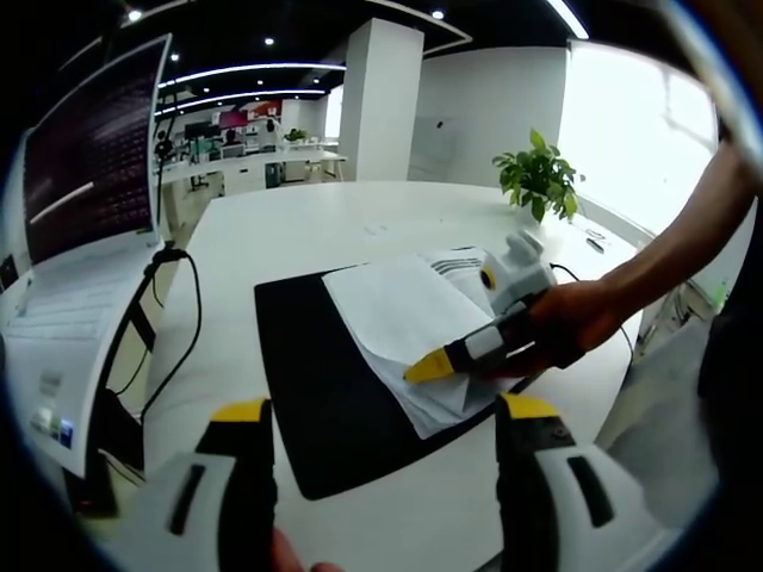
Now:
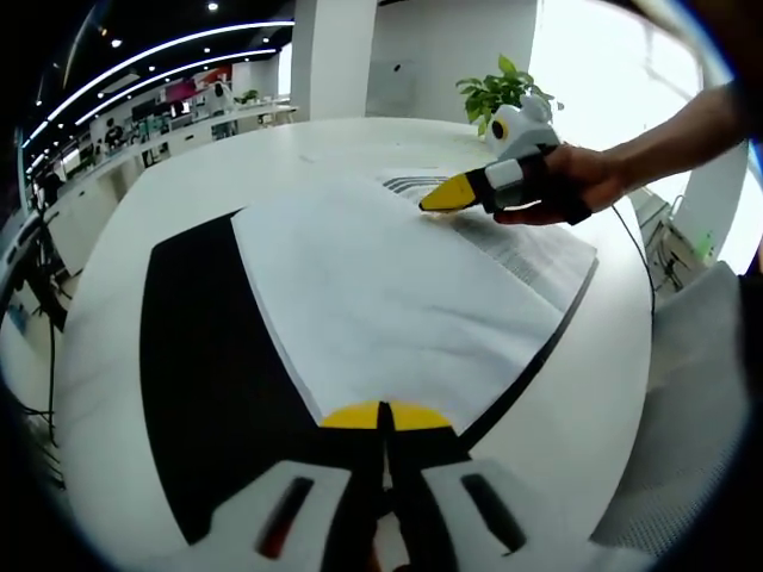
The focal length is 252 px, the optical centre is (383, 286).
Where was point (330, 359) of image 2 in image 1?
[402, 377]
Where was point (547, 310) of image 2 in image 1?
hidden
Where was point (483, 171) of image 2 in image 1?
moved
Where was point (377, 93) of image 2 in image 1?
[420, 149]
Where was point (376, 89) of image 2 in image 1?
[419, 144]
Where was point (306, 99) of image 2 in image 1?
[355, 150]
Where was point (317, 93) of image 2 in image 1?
[365, 145]
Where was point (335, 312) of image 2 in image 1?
[404, 353]
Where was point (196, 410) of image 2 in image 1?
[317, 400]
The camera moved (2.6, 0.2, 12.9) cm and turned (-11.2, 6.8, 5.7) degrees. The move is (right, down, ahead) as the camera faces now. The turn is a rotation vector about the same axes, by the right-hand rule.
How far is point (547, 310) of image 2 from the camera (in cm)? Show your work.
Match in image 1: hidden, so can't triangulate
Depth by eye ~ 17.2 cm
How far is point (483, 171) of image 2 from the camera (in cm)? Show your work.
Match in image 1: it moved, so can't triangulate
Depth by eye ~ 19.2 cm
